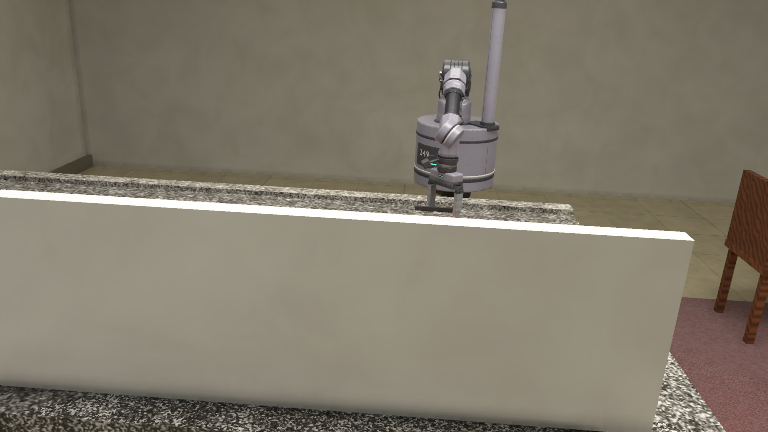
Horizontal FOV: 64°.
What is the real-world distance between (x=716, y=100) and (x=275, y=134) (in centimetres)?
417.5

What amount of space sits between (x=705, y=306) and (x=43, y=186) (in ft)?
11.95

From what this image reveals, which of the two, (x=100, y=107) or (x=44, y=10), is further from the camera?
(x=100, y=107)

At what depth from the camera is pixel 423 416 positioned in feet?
3.83

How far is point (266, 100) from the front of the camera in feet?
19.57

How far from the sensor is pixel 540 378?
112.4cm

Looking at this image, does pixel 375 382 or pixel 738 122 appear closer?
pixel 375 382

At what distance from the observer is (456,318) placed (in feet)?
3.59

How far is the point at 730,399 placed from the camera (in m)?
2.87

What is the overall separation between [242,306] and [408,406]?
0.36 metres

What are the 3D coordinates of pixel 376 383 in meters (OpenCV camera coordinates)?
(-0.014, 0.313, 1.149)

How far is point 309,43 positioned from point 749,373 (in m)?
4.40

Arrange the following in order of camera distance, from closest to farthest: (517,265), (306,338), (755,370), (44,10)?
1. (517,265)
2. (306,338)
3. (755,370)
4. (44,10)

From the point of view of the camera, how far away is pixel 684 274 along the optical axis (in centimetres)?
104.1

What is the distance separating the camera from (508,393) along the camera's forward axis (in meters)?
1.14

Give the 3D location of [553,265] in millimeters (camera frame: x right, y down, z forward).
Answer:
(289, 84, 1051)

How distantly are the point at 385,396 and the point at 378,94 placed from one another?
4.96 metres

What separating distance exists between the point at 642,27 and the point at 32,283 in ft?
18.45

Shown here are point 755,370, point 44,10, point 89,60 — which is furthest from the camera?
point 89,60

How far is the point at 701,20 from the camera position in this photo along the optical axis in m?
5.49

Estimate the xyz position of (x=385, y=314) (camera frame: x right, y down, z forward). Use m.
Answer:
(0.003, 0.176, 1.101)

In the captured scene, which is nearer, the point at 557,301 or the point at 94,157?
the point at 557,301

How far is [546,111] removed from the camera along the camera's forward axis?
583.4 centimetres
